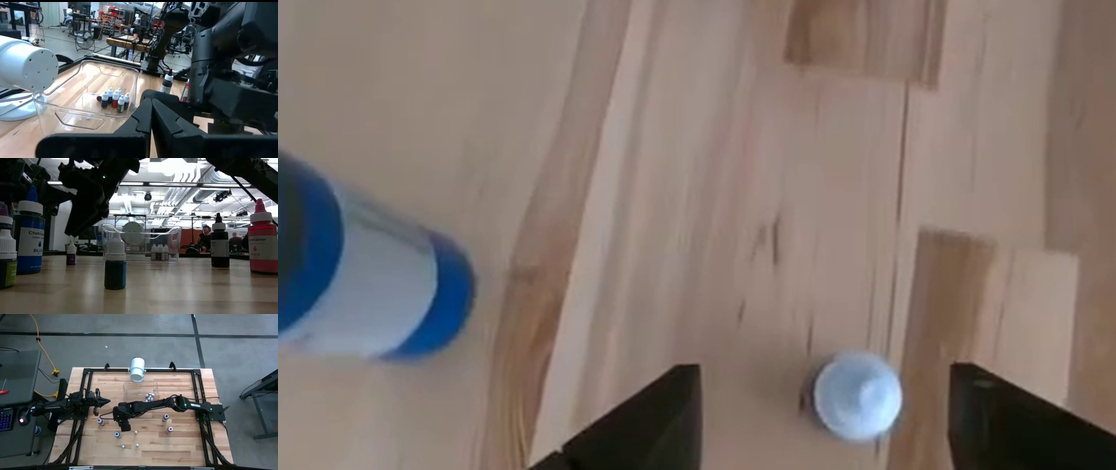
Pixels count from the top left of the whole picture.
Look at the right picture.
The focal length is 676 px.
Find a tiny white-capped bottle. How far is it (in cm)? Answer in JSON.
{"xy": [859, 398], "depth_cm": 13.1}
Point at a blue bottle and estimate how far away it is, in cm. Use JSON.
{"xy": [280, 263], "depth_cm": 10.0}
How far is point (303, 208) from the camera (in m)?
0.10
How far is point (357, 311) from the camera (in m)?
0.12
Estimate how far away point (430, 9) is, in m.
0.18
